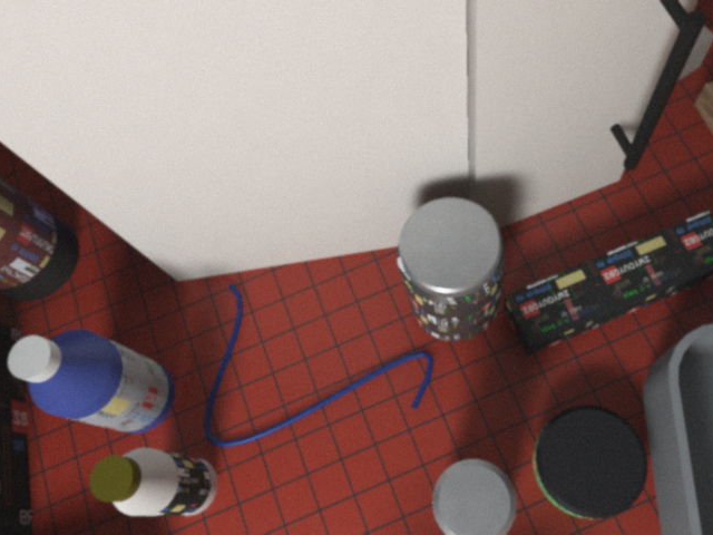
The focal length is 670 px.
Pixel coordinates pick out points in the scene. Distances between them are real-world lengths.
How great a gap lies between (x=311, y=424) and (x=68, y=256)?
0.951 ft

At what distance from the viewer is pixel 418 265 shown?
47.7 cm

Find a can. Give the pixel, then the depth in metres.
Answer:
(474, 499), 0.420 metres

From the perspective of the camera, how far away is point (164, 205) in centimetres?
51.2

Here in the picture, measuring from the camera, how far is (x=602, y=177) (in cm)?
59.5

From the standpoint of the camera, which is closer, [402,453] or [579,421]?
[579,421]

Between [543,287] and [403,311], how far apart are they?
127 millimetres

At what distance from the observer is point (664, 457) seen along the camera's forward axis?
495mm

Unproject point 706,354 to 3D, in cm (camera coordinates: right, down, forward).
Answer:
(29.5, 7.4, 54.9)

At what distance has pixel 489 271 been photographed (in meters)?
0.467

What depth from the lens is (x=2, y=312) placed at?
0.675 meters

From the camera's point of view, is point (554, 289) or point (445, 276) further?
point (554, 289)

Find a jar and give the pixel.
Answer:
(452, 268)

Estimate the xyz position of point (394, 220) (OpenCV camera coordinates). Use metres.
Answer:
(0.033, -0.041, 0.577)

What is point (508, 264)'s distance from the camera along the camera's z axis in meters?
0.608

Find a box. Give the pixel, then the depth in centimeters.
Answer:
(618, 282), 54.9 centimeters

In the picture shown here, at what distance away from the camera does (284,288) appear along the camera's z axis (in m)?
0.636

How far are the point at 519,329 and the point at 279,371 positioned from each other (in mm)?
217

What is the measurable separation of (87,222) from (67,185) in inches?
9.29

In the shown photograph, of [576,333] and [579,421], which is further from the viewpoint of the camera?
[576,333]
